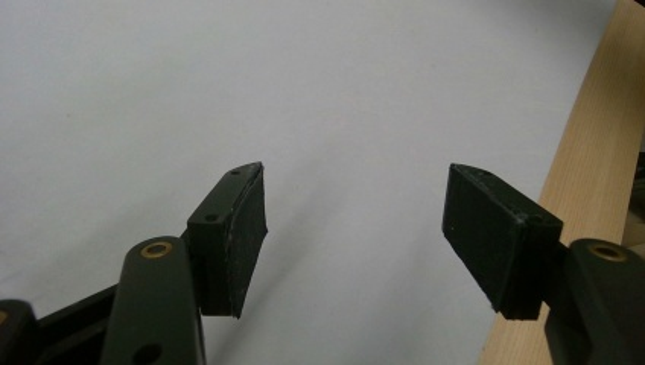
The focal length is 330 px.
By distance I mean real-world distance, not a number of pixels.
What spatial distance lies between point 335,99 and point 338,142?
0.027 m

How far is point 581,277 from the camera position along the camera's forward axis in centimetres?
6.1

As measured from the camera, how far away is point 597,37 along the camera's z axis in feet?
0.874

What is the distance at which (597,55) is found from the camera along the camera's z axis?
285mm

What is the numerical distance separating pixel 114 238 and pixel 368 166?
0.399 ft

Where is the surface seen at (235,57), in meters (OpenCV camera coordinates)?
(-0.049, -0.070, 0.183)

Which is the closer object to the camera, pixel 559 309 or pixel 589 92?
pixel 559 309

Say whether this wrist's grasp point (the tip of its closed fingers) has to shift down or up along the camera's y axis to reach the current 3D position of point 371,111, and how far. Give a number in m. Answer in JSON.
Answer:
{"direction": "up", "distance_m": 0.043}

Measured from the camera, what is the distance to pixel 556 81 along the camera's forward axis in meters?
0.236

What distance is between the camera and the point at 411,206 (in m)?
0.172

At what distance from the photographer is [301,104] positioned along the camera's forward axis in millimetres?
181

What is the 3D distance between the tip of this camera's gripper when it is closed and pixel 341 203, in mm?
53

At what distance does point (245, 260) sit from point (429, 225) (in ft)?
0.371

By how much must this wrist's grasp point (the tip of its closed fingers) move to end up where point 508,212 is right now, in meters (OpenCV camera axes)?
(0.032, 0.005, -0.037)

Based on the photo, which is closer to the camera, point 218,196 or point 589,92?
point 218,196

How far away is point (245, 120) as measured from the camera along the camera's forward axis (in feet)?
0.556

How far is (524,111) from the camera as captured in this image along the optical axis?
8.55 inches

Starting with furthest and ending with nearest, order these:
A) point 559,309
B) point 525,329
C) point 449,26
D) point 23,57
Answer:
point 449,26 → point 525,329 → point 23,57 → point 559,309

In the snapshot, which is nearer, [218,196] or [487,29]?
[218,196]

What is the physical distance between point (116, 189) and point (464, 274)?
0.551ft

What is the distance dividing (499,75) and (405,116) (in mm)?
87

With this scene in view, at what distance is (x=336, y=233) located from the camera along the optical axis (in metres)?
0.158

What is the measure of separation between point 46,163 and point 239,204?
4.57 inches

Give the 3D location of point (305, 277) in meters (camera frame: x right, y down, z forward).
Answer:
(-0.008, 0.042, 0.147)

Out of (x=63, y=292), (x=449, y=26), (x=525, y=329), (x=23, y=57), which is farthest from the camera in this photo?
(x=449, y=26)

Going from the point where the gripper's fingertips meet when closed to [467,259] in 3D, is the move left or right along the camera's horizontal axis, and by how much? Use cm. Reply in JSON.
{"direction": "right", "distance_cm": 3.1}

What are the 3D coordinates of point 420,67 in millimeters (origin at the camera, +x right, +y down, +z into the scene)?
(63, -74, 211)
